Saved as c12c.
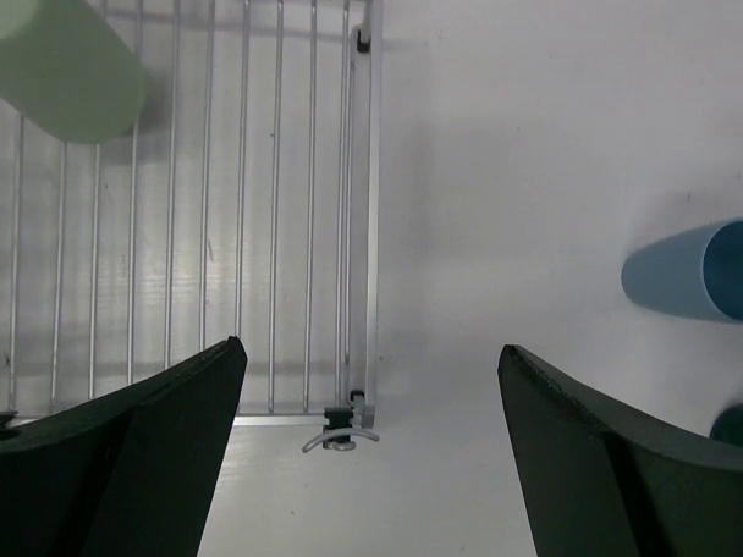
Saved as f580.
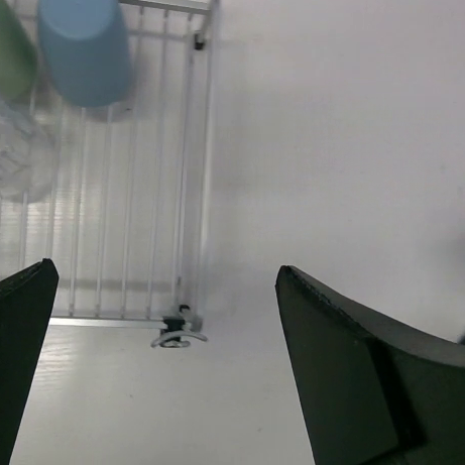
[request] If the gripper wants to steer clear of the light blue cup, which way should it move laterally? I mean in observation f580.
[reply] right
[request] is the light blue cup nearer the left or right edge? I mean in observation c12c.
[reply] right
